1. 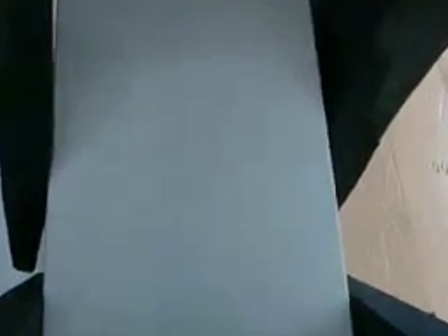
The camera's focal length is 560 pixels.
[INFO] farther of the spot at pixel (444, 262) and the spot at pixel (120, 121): spot at pixel (444, 262)
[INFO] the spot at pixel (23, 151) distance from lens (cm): 9
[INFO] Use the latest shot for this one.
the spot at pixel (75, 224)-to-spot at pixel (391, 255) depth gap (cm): 13
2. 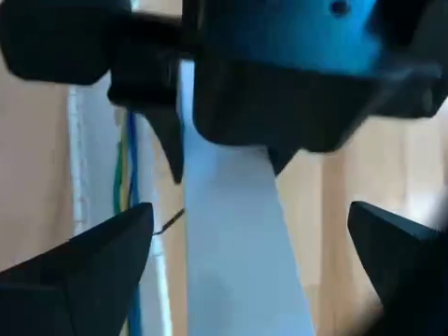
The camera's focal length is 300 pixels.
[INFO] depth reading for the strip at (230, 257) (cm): 13
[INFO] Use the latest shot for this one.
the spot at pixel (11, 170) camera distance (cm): 23
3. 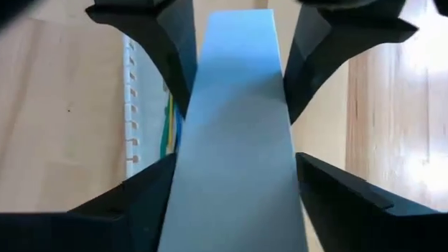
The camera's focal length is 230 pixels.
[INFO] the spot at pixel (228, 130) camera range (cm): 10
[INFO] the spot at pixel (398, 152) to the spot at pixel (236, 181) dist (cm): 23
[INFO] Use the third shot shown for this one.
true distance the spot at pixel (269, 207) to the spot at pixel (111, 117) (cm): 17
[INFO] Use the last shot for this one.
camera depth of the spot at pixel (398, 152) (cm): 24
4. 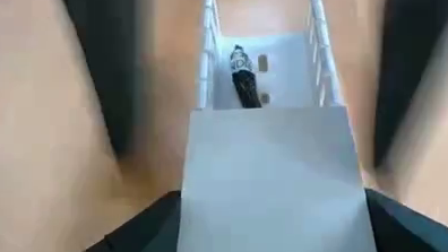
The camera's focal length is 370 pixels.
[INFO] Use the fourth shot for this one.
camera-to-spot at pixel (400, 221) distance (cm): 8
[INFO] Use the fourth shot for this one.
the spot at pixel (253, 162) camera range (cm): 10
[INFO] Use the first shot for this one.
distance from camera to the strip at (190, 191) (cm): 9
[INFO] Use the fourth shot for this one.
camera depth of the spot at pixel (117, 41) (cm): 10
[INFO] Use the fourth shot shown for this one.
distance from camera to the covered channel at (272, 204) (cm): 9
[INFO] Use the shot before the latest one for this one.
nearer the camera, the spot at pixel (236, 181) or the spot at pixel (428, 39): spot at pixel (236, 181)
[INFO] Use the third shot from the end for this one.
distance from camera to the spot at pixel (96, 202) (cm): 24
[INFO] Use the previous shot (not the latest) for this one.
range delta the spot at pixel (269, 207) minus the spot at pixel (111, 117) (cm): -12
